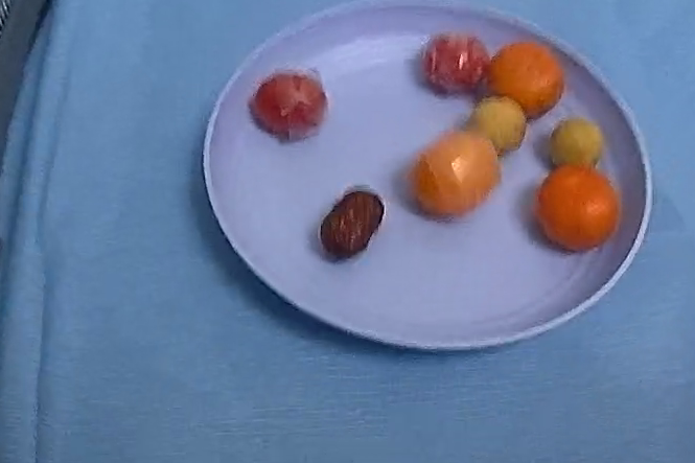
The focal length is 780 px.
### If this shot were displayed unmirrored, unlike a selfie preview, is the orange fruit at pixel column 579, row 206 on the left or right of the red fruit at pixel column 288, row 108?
Right.

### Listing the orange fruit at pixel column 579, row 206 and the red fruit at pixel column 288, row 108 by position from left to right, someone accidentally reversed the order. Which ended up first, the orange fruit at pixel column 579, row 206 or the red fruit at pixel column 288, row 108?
The orange fruit.

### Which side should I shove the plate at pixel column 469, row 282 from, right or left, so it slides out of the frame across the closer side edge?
Left.

